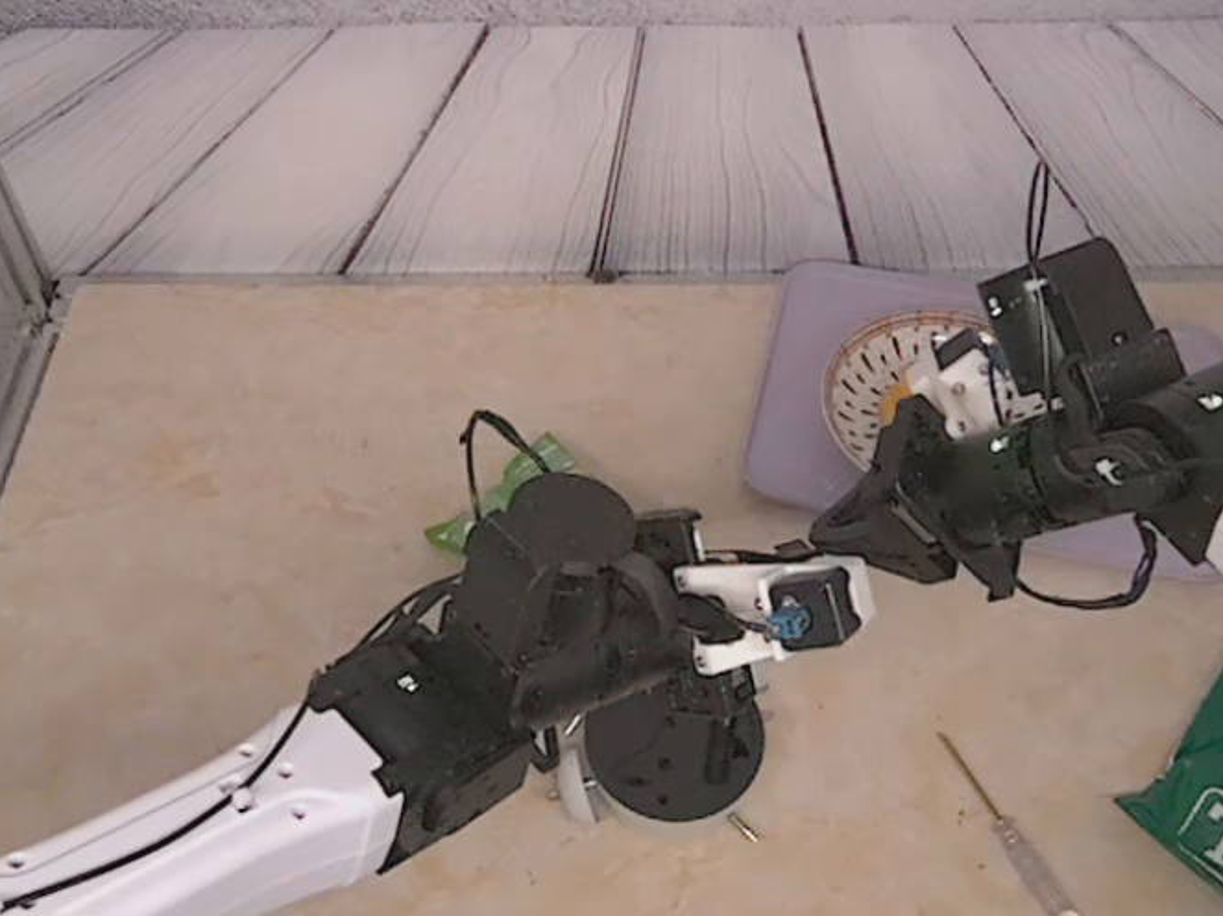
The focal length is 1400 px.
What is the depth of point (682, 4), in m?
1.066
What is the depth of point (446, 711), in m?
0.594
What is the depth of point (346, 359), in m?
1.199
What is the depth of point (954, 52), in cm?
109.8
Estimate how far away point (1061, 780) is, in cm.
93.2
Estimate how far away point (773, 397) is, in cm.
114.4
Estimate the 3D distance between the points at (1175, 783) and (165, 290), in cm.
90.2
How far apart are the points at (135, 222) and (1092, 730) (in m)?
0.886
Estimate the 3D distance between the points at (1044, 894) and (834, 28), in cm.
63.8
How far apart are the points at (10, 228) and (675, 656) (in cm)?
81.5
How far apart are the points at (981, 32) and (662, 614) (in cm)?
62.8
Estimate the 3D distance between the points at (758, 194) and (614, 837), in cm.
56.0
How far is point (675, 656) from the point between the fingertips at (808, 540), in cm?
14.4
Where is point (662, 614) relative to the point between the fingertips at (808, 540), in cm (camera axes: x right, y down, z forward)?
-8.5, 2.2, -11.5
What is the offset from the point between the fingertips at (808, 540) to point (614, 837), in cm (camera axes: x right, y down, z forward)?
-10.8, 20.8, 13.0
